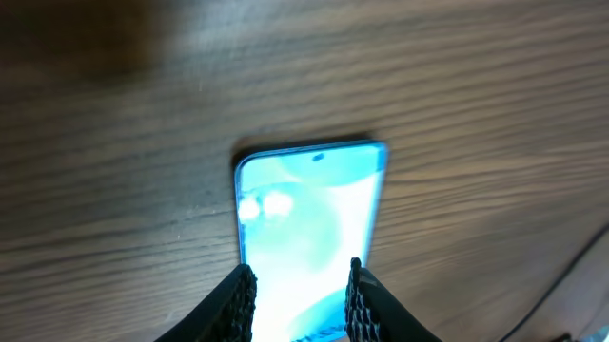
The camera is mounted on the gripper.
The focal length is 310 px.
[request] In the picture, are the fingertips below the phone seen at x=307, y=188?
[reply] Yes.
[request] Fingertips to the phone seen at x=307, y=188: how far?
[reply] The phone lies roughly 64 millimetres from the fingertips.
